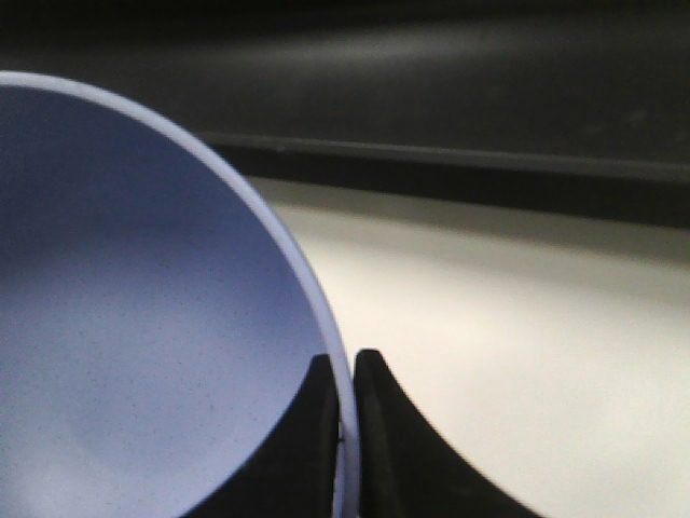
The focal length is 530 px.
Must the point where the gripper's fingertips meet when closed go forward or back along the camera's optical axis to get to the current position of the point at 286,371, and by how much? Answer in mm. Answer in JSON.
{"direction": "forward", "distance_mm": 23}

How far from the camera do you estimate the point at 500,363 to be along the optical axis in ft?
1.061

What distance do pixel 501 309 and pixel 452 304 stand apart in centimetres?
3.1

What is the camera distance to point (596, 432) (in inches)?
11.89

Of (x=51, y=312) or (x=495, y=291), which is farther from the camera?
(x=495, y=291)

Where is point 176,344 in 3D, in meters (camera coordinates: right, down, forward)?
(-0.049, 0.028, 0.151)

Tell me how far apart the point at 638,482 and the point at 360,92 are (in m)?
0.269

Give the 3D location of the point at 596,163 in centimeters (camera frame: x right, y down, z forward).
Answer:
(10.2, -3.5, 21.8)

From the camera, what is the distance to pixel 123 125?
0.122 meters

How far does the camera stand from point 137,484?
152 mm

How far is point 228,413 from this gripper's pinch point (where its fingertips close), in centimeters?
4.9

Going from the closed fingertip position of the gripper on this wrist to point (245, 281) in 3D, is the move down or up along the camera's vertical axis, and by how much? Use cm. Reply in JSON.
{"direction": "up", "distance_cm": 2.3}

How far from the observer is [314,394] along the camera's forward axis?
0.093 meters

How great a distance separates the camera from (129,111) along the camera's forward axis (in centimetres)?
11.6

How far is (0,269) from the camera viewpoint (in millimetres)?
149

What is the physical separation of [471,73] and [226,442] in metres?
0.220

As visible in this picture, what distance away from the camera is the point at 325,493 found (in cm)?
6.5

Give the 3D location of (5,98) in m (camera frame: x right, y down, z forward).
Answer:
(-0.074, -0.032, 0.115)

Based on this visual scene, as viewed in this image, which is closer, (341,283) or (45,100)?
(45,100)

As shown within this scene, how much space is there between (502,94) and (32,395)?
0.239 m

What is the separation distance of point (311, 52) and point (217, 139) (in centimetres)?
8.0

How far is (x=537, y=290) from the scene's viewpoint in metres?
0.307

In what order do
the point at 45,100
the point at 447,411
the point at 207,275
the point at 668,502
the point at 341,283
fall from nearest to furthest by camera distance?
the point at 45,100, the point at 207,275, the point at 668,502, the point at 447,411, the point at 341,283

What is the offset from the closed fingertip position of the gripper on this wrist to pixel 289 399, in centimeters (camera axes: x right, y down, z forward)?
(-1.7, 0.9, 2.4)

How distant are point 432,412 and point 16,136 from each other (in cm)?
29.4

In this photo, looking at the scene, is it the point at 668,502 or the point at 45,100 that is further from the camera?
the point at 668,502

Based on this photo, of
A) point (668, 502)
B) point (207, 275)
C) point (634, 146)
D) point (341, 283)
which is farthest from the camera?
point (341, 283)
